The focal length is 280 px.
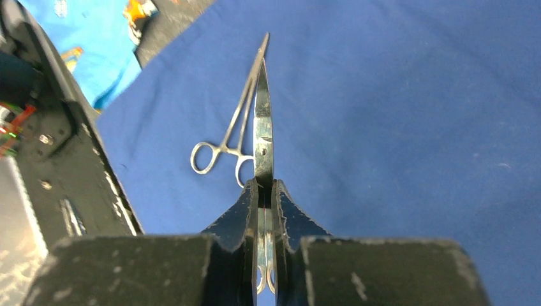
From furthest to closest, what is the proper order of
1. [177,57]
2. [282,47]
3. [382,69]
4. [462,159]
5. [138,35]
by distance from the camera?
[138,35] > [177,57] > [282,47] > [382,69] > [462,159]

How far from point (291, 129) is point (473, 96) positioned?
0.132 meters

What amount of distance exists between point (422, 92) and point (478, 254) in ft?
0.378

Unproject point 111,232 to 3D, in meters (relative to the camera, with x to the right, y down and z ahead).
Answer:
(-0.163, 0.081, 0.283)

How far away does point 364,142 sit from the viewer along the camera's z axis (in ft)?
0.690

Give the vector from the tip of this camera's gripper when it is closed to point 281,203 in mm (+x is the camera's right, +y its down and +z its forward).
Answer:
(6, 2, -43)

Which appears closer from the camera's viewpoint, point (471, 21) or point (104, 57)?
point (471, 21)

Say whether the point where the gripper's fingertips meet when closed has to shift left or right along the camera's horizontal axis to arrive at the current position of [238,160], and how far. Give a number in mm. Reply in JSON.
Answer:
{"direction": "left", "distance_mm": 25}

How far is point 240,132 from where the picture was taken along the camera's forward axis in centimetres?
24.6

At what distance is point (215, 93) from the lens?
0.260 meters

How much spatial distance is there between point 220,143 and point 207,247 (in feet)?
0.727

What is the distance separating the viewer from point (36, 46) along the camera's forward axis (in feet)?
1.143

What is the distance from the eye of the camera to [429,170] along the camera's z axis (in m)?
0.194

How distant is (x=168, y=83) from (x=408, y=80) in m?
0.219

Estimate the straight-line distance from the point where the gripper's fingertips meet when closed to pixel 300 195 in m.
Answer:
0.078

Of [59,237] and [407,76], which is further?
[59,237]

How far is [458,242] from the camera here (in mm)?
183

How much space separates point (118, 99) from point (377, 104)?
261 millimetres

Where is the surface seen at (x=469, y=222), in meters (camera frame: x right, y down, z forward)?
(0.134, 0.046, 0.182)

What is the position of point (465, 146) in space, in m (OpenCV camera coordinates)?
(0.135, -0.005, 0.188)

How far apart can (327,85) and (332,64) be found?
0.018 metres

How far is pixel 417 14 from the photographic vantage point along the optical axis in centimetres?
20.8

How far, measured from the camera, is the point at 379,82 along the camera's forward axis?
0.212 m

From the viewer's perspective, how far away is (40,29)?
0.358 metres

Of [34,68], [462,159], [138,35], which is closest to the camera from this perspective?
[462,159]

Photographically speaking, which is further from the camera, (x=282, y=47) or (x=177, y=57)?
(x=177, y=57)

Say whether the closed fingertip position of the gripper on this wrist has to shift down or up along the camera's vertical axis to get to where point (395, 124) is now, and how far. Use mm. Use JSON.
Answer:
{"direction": "up", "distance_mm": 39}
